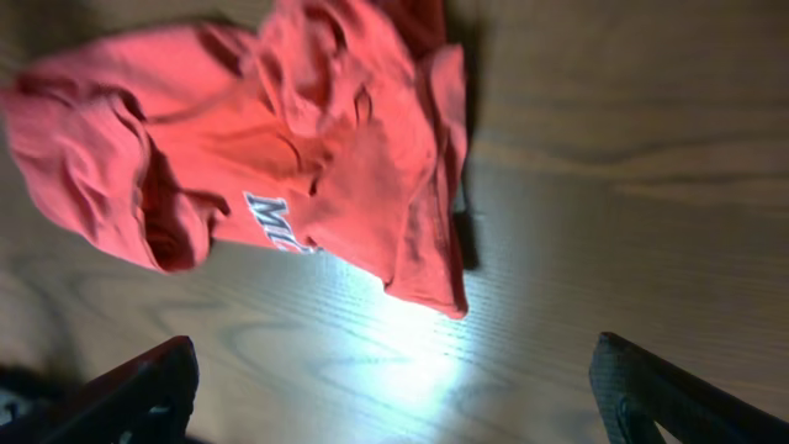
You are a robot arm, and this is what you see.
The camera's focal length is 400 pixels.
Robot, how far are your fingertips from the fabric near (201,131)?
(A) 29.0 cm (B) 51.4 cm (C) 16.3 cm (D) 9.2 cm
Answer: A
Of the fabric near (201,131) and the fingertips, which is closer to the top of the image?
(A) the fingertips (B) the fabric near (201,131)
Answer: B
